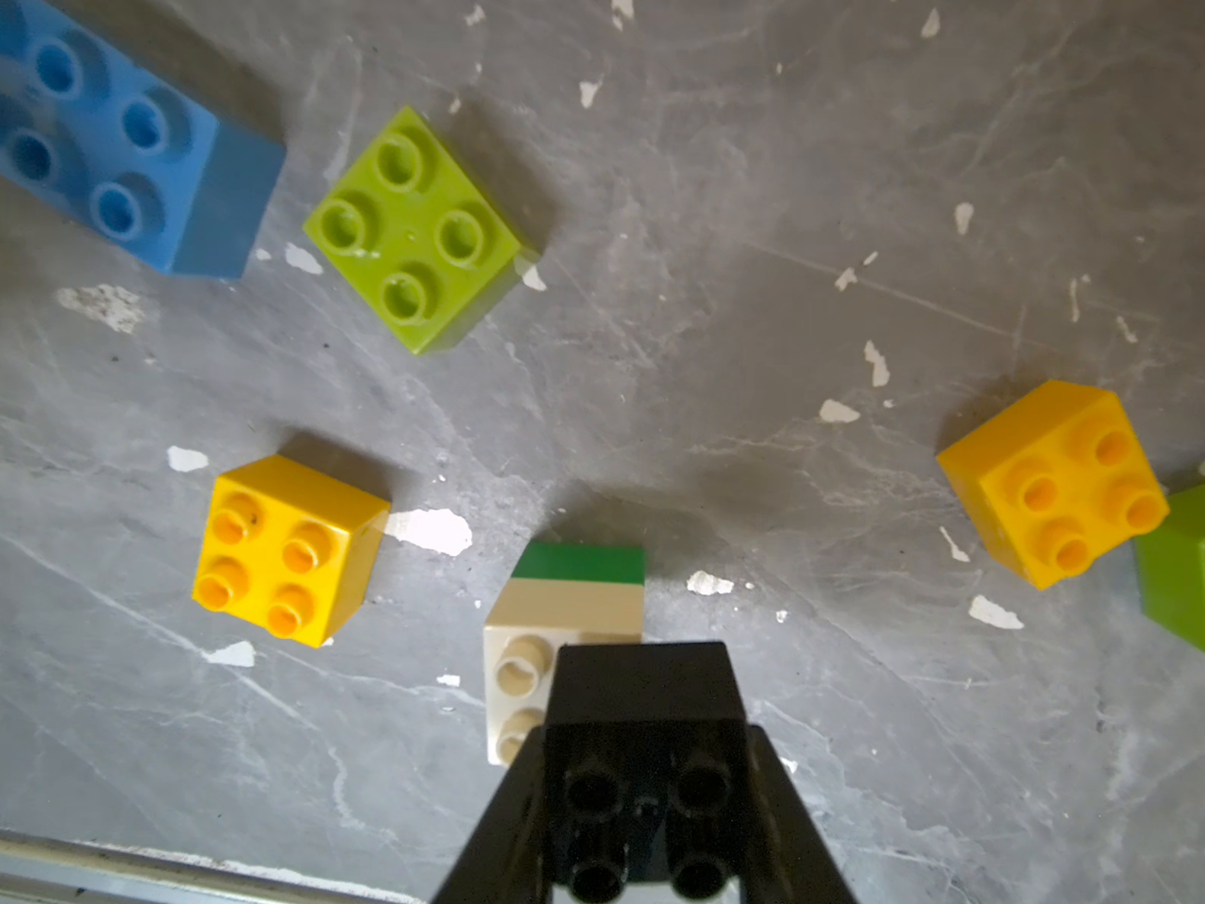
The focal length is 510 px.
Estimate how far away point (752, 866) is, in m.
0.075
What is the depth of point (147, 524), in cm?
14.0
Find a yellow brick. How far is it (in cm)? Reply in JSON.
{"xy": [293, 532], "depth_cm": 11.7}
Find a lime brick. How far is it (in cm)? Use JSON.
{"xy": [415, 237], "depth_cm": 10.2}
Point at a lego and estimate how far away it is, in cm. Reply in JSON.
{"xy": [1051, 479], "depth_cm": 11.2}
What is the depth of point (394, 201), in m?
0.100
